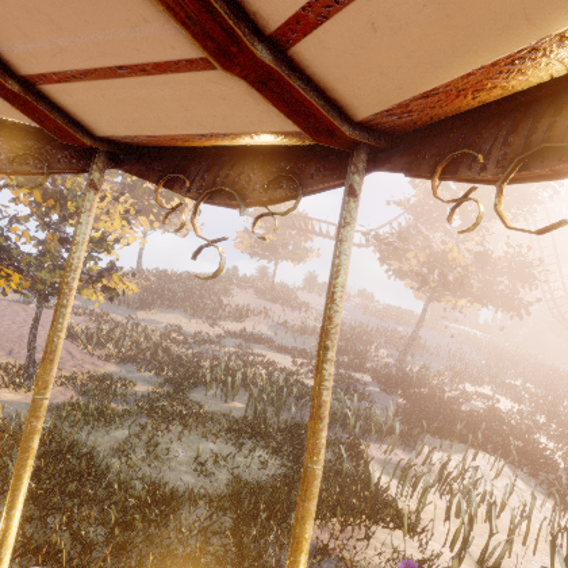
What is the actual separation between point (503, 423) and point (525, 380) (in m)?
14.4

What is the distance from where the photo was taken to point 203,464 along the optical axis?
33.2 ft

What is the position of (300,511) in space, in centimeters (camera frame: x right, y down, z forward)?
(9, 111, 203)

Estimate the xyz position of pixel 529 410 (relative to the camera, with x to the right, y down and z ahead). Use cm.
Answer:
(1523, 790, 2526)

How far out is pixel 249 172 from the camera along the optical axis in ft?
9.74

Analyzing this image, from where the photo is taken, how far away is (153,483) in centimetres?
774

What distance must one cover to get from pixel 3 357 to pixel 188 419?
8.09m

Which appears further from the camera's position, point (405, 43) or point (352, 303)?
point (352, 303)

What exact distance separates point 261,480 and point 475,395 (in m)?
21.8

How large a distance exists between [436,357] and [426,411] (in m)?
19.2

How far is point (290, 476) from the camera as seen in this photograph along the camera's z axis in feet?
34.8

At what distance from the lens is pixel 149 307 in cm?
3463

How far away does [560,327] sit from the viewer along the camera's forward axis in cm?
5221

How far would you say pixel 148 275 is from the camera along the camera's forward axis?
44.4m

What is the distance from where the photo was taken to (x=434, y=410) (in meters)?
19.9

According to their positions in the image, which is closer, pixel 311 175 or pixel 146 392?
pixel 311 175

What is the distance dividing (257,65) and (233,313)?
37894 mm

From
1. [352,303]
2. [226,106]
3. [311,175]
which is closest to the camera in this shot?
[226,106]

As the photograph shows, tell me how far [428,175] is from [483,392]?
97.0 ft

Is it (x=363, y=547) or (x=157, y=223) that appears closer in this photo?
(x=363, y=547)

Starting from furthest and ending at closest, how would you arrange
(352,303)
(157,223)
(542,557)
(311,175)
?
(352,303)
(157,223)
(542,557)
(311,175)

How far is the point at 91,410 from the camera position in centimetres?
1109

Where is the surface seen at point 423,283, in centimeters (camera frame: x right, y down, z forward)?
(878, 6, 2645)
